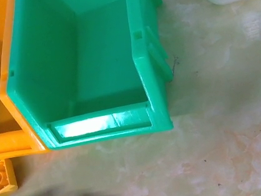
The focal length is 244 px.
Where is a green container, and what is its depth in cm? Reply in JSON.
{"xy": [84, 54], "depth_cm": 27.8}
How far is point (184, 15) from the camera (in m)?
0.251
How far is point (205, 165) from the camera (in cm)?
20.8
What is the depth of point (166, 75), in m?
0.219
